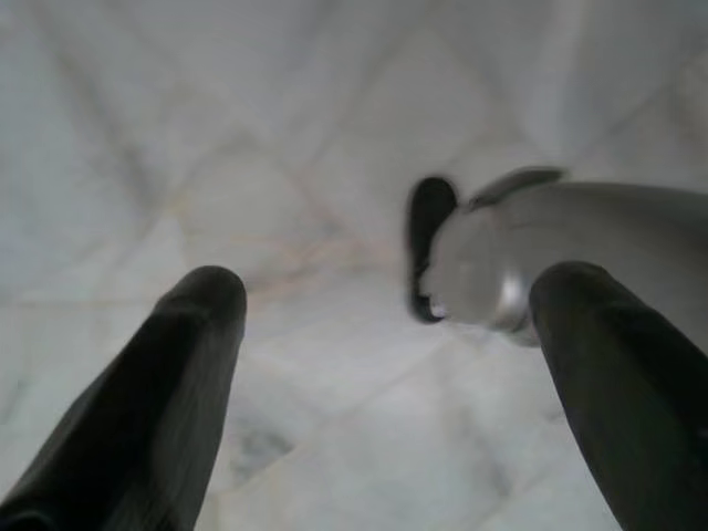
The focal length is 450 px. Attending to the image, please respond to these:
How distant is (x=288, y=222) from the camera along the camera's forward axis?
60.7 centimetres

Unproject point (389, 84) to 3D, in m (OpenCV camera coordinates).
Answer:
(0.040, -0.225, 0.574)

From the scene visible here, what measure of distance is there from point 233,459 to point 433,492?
30.1 centimetres

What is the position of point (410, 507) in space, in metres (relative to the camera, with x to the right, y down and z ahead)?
(0.079, 0.369, 0.675)

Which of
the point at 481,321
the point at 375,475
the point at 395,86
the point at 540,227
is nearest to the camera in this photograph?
the point at 540,227

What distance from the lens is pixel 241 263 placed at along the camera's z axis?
2.037 ft

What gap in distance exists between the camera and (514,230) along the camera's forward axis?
22.5cm

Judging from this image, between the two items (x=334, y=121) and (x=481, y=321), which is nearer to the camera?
(x=481, y=321)

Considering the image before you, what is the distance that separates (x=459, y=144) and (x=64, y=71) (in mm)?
523

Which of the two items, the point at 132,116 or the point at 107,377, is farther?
the point at 132,116

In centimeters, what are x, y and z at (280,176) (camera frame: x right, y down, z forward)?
(-10.3, -11.3, 59.9)

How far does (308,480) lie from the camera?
2.203ft

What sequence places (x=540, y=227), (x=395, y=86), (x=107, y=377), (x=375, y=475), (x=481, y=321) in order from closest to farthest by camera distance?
(x=107, y=377) < (x=540, y=227) < (x=481, y=321) < (x=395, y=86) < (x=375, y=475)

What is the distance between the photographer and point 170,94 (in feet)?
1.918

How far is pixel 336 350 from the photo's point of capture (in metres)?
0.634

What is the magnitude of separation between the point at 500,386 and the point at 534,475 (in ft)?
0.485

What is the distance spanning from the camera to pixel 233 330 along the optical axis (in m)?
0.094

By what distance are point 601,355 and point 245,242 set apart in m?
0.576

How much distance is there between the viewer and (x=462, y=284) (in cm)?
26.4

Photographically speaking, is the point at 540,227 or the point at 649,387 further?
the point at 540,227

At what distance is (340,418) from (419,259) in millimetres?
261

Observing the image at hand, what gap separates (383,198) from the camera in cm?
59.5

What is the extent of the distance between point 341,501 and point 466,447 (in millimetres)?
205
